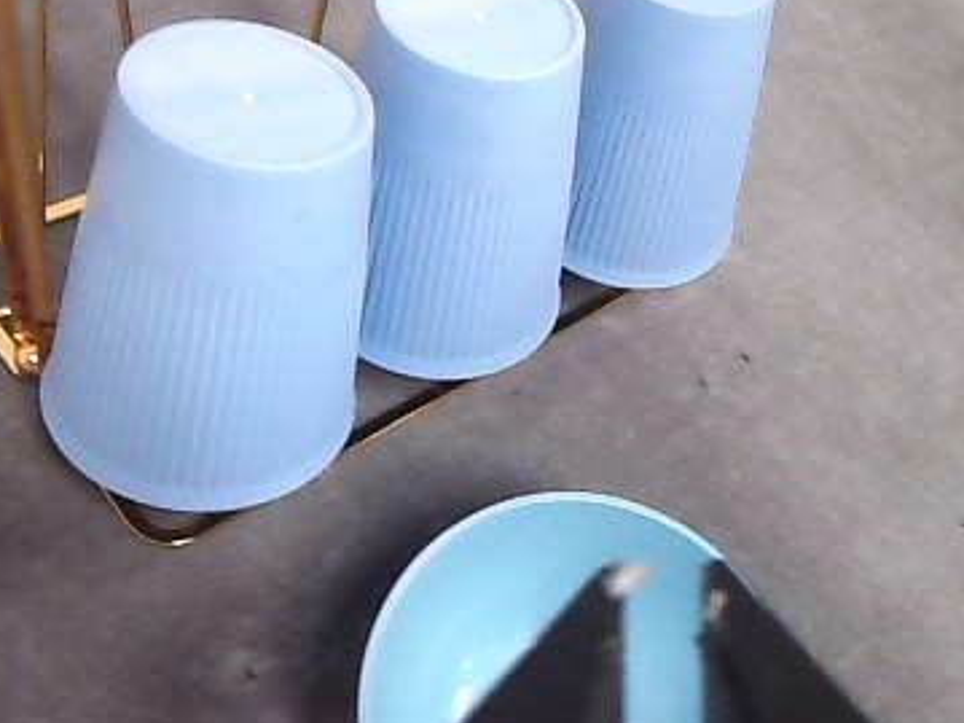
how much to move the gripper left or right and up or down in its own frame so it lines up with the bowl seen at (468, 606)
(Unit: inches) Go 2.3 inches left and 5.2 inches down.
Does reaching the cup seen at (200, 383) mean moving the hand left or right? Should be left.
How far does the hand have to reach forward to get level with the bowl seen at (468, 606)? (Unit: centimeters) About 19.5 centimeters, forward only.
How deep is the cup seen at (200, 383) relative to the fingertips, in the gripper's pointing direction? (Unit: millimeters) 170 millimeters ahead.
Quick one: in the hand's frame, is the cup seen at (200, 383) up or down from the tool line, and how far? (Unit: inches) Move the gripper 2.0 inches down.
